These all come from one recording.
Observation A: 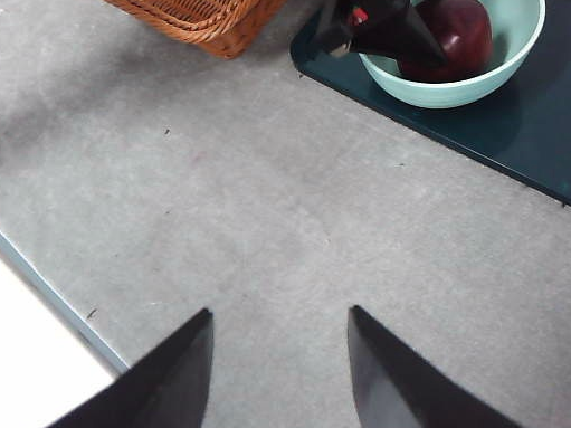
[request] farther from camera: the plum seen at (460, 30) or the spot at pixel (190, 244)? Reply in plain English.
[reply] Comparing how far the plum seen at (460, 30) and the spot at pixel (190, 244) are from the camera, the farther is the spot at pixel (190, 244).
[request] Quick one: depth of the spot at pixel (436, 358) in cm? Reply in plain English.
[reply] The estimated depth of the spot at pixel (436, 358) from the camera is 30.0 cm.
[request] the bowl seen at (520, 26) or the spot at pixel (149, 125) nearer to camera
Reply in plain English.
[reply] In the comparison between the bowl seen at (520, 26) and the spot at pixel (149, 125), the closer to the camera is the bowl seen at (520, 26).
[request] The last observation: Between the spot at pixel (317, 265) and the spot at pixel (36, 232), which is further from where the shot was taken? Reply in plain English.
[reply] Measured from the camera, the farther of the spot at pixel (36, 232) and the spot at pixel (317, 265) is the spot at pixel (36, 232).
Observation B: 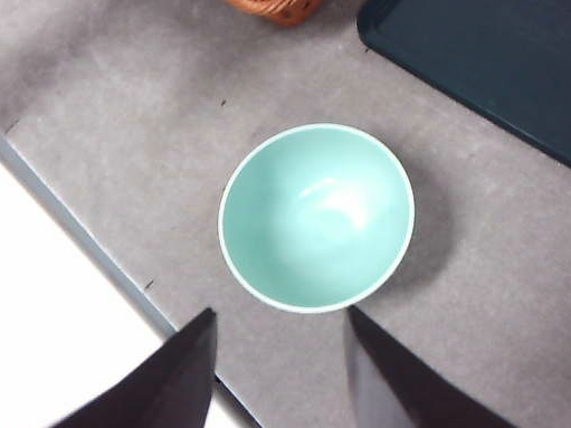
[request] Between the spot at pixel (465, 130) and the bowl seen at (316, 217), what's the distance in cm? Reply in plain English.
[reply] Straight-line distance, the spot at pixel (465, 130) to the bowl seen at (316, 217): 11.9 cm.
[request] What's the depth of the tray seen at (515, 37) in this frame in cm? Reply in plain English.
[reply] Relative to the camera, the tray seen at (515, 37) sits at a depth of 35.8 cm.
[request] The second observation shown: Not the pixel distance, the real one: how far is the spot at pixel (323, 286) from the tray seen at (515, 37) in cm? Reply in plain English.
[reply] A straight line from the spot at pixel (323, 286) to the tray seen at (515, 37) would be 22.3 cm long.
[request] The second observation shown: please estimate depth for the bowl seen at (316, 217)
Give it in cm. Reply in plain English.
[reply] Seen from the camera, the bowl seen at (316, 217) lies at a depth of 35.7 cm.
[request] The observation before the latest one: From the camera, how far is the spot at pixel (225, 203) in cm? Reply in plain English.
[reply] In camera coordinates, the spot at pixel (225, 203) has a depth of 37.8 cm.
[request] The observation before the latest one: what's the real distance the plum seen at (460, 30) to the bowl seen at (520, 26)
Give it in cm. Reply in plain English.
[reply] The distance separating the plum seen at (460, 30) and the bowl seen at (520, 26) is roughly 5.0 cm.
